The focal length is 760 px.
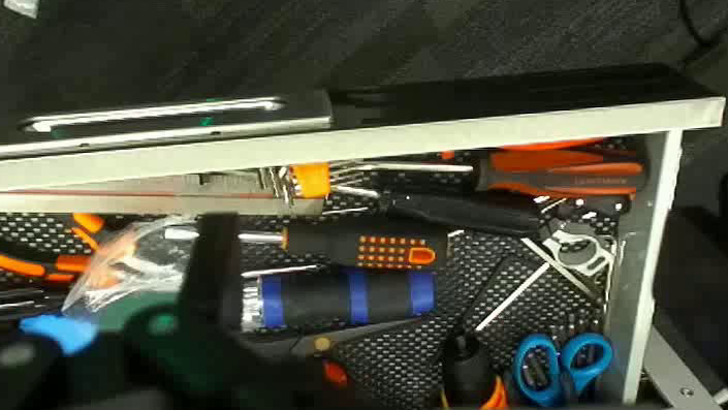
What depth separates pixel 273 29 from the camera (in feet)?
3.795

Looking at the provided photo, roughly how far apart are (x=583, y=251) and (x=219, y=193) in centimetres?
24.1

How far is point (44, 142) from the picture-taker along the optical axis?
36.0cm

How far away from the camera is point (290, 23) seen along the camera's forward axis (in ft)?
3.791

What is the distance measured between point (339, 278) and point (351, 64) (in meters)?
0.772

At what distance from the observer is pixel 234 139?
36.8 cm

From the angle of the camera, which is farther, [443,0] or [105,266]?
[443,0]

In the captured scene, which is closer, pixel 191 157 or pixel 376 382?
pixel 191 157

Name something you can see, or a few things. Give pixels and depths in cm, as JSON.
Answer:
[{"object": "orange-dotted handle", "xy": [364, 247], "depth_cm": 45.5}]

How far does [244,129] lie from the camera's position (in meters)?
0.366

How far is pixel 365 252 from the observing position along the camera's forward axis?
1.505ft

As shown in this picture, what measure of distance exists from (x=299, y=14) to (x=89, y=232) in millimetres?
778

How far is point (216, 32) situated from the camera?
45.20 inches

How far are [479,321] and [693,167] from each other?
0.990 m

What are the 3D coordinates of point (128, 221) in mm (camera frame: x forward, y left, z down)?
(438, 138, 10)

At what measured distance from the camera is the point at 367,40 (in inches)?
46.49

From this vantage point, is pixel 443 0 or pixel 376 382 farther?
pixel 443 0

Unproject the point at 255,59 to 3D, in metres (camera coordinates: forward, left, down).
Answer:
(1.170, 0.168, -0.225)
